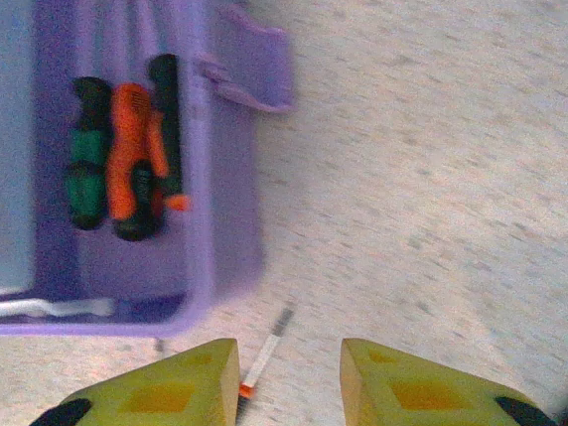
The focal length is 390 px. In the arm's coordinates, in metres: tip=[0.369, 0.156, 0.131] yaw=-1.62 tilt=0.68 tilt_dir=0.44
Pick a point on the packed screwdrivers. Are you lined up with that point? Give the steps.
Packed screwdrivers: at (128, 161)
Where the gripper would land if it went straight down: (368, 307)
Offset right in the image ~ -0.134 m
Offset up in the image ~ 0.084 m
Image right, in the arm's axes = (cos(yaw), sin(yaw)) = (cos(-1.62), sin(-1.62)) = (-0.049, -0.999)
Image up, in the arm's axes = (-sin(yaw), cos(yaw)) = (0.999, -0.049)
Move = offset right * image right + offset up * image up = -0.134 * (-0.049, -0.999) + 0.084 * (0.999, -0.049) = (0.090, 0.130) m
New position = tip + move = (0.369, 0.156) + (0.090, 0.130) = (0.459, 0.286) m
Length of the move = sqrt(0.090**2 + 0.130**2) = 0.158 m
Lined up (within 0.02 m)? 0.158 >= 0.02, so no
